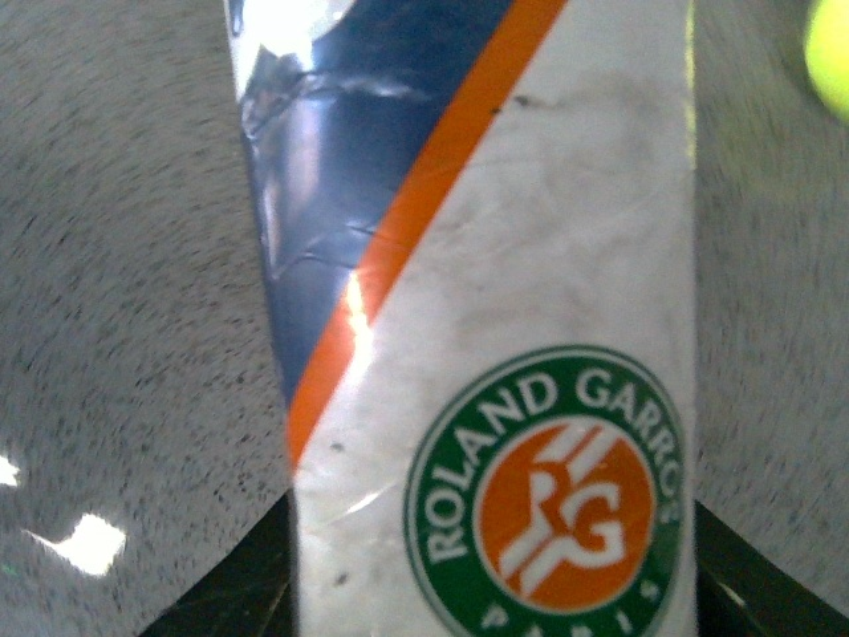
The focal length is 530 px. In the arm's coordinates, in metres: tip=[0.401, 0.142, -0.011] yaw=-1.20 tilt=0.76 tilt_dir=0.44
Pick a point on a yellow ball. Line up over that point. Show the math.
Yellow ball: pixel (827, 43)
Where the gripper would land: (466, 443)
Gap right in the picture ≈ 0.130 m
Gap up in the picture ≈ 0.142 m
Picture right, in the arm's axes = (cos(yaw), sin(yaw)) = (cos(-1.20), sin(-1.20)) = (0.362, -0.932)
Picture up, in the arm's axes = (-sin(yaw), cos(yaw)) = (0.932, 0.362)
Move = gap right × picture right + gap up × picture up = 0.130 × (0.362, -0.932) + 0.142 × (0.932, 0.362) = (0.179, -0.070) m
Goal = tip + move = (0.401, 0.142) + (0.179, -0.070) = (0.580, 0.072) m
Distance to move = √(0.179² + (-0.070)²) = 0.192 m
Lined up already (within 0.02 m)? 0.192 ≥ 0.02, so no
